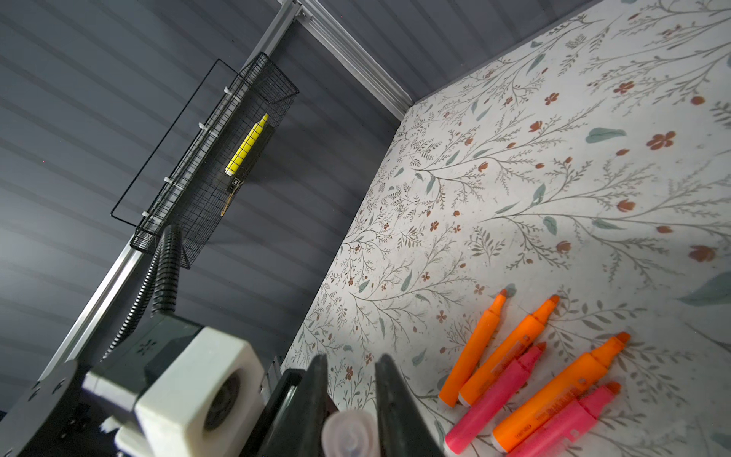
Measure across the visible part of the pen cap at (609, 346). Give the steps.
Physical size ~ 2.5 cm
Opposite edges: (598, 361), (621, 332)
Size in the image = sqrt((621 - 598)**2 + (361 - 332)**2) = 37 px
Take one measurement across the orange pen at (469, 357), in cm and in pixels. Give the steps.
Physical size ~ 11.7 cm
Opposite edges: (444, 403), (506, 291)
Size in the image = sqrt((506 - 444)**2 + (403 - 291)**2) = 128 px
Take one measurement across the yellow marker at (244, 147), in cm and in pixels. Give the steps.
Physical size ~ 12.3 cm
Opposite edges: (227, 174), (267, 114)
Size in the image = sqrt((267 - 227)**2 + (174 - 114)**2) = 72 px
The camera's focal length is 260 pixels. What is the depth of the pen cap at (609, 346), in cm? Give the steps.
Depth = focal length * physical size / size in the image = 260 * 2.5 / 37 = 17.6 cm
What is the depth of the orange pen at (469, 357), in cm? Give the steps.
Depth = focal length * physical size / size in the image = 260 * 11.7 / 128 = 23.8 cm
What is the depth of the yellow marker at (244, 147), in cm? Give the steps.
Depth = focal length * physical size / size in the image = 260 * 12.3 / 72 = 44.4 cm
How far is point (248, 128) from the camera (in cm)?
58.3
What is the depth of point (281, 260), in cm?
63.2
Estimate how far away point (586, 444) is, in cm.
17.2
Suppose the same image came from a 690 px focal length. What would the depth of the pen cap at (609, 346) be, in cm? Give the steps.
Depth = focal length * physical size / size in the image = 690 * 2.5 / 37 = 46.6 cm
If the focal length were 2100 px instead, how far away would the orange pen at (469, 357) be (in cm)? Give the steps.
Depth = focal length * physical size / size in the image = 2100 * 11.7 / 128 = 192.0 cm
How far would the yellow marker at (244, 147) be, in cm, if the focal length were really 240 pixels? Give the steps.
Depth = focal length * physical size / size in the image = 240 * 12.3 / 72 = 41.0 cm
